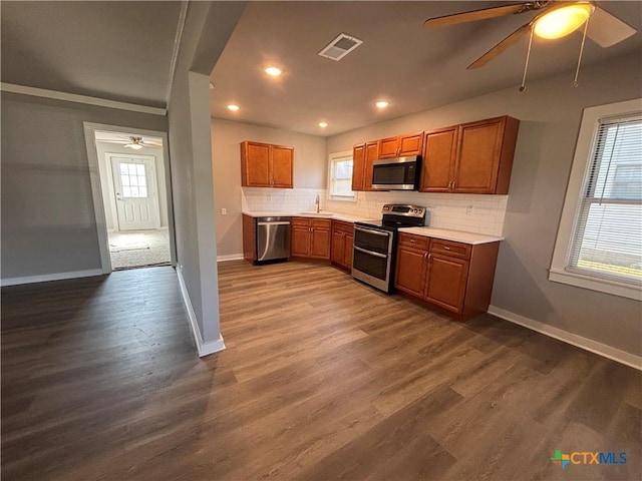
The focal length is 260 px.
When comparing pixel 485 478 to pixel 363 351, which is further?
pixel 363 351

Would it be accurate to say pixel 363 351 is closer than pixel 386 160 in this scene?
Yes

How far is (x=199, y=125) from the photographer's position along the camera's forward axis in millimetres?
1896

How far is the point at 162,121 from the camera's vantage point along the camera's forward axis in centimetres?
412

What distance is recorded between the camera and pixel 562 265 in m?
2.54

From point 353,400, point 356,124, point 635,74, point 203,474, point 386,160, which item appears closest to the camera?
point 203,474

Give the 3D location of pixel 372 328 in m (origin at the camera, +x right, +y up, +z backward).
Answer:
(0.53, -0.90, -2.69)

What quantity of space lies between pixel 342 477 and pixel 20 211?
15.9 ft

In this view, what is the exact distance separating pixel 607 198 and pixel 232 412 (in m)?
3.47

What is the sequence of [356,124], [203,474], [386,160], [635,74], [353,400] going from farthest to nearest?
1. [356,124]
2. [386,160]
3. [635,74]
4. [353,400]
5. [203,474]

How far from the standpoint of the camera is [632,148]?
2182 millimetres

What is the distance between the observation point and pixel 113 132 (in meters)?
3.84

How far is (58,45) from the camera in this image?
2256 millimetres

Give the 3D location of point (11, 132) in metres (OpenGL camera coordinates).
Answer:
(-3.87, 1.35, -3.26)

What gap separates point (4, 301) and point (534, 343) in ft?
18.8

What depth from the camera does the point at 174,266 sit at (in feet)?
15.0

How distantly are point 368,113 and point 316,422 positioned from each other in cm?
384

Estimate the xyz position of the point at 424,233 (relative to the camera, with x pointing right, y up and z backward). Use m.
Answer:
(1.24, 0.08, -3.11)

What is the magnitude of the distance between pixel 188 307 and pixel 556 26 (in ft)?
12.1

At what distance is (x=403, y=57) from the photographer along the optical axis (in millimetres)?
2219

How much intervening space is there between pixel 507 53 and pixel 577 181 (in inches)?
52.4

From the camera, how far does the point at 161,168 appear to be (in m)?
7.81
